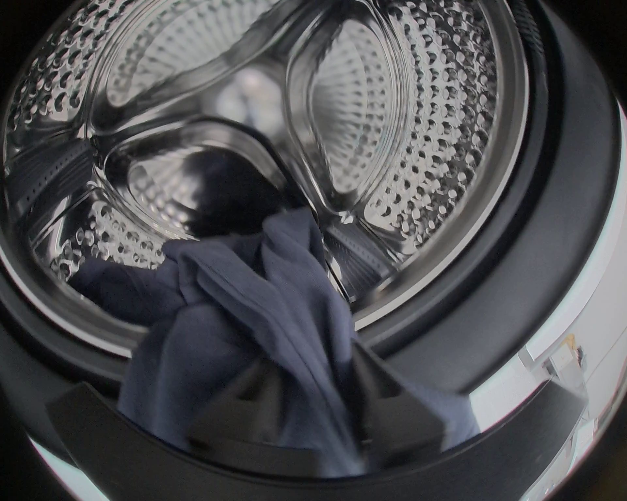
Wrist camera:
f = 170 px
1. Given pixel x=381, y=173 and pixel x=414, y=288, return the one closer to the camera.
pixel x=414, y=288
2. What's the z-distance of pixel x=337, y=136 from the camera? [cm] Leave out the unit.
22.9
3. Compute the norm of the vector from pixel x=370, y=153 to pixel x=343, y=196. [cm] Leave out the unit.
9.1
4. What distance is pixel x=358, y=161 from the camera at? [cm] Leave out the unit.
27.4
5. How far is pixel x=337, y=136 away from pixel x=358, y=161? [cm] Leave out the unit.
6.5
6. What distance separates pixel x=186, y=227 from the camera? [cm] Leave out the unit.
24.2
